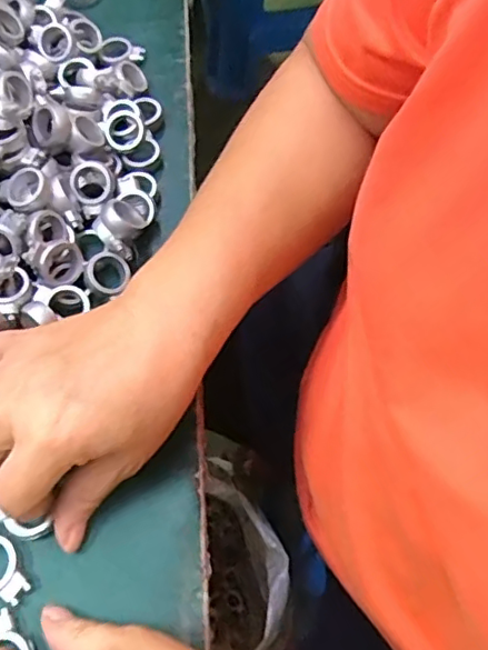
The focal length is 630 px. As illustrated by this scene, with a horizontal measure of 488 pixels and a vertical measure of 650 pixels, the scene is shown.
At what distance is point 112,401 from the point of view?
10.32 inches

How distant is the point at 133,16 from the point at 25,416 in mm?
337

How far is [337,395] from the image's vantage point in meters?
0.336

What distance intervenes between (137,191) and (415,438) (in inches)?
8.42

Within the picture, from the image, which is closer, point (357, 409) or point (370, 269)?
point (370, 269)

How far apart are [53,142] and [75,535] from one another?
220mm

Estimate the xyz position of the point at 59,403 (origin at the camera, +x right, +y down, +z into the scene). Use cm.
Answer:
(-7.7, 3.3, 25.9)

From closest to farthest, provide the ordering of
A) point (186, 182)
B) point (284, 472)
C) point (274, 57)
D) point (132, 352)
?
point (132, 352), point (186, 182), point (284, 472), point (274, 57)

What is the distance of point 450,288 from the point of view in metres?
0.233

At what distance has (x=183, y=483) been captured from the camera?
1.047 feet

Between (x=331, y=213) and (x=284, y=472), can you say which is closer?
(x=331, y=213)

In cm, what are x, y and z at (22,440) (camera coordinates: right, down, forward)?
(-9.3, 4.8, 26.0)

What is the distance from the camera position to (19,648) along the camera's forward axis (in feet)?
0.913

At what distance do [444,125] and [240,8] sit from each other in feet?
3.233

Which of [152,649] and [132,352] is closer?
[152,649]

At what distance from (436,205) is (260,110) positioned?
143mm

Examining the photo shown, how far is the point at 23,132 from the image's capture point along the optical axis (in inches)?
13.66

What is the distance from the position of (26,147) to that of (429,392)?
25.9cm

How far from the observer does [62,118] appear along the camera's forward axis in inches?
14.00

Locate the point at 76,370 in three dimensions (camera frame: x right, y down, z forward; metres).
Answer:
(-0.073, 0.020, 0.267)

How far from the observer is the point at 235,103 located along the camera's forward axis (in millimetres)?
1230

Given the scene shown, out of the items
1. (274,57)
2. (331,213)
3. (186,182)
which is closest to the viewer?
(331,213)

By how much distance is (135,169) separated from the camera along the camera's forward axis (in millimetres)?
388
